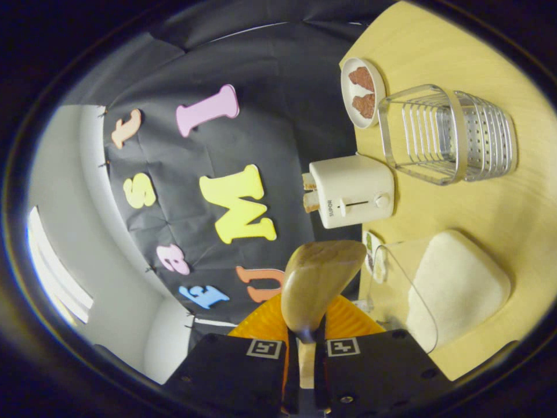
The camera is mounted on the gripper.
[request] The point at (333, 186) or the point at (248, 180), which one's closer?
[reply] point at (333, 186)
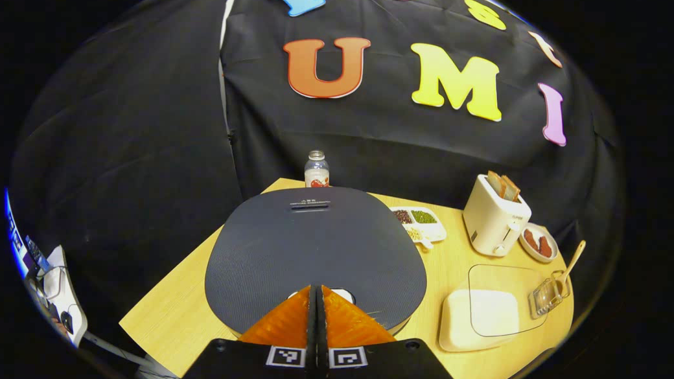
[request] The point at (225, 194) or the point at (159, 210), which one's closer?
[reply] point at (159, 210)
